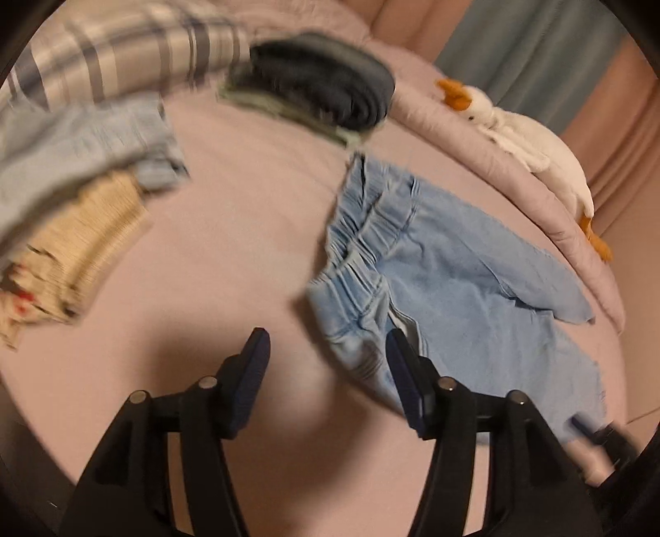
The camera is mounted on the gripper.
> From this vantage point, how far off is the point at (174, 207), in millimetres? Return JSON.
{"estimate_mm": 168}
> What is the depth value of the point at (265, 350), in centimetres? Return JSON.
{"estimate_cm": 10}
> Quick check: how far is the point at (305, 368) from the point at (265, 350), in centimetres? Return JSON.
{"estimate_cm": 4}
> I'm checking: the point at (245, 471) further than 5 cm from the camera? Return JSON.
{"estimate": true}
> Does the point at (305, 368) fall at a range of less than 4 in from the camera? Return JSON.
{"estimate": false}
